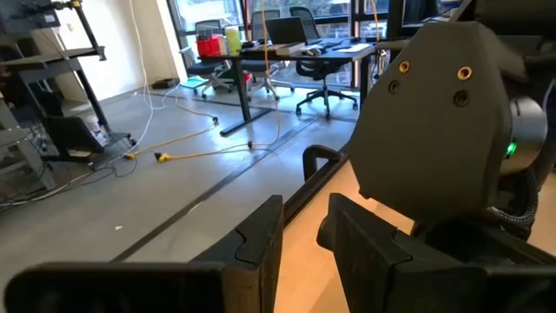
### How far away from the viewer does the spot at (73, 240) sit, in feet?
6 feet

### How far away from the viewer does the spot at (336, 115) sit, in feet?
10 feet

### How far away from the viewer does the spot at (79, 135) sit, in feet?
8 feet

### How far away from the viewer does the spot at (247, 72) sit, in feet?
13 feet

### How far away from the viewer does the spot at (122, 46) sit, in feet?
14 feet

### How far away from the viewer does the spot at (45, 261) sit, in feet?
5 feet

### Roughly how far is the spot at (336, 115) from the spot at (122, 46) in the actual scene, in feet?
12 feet

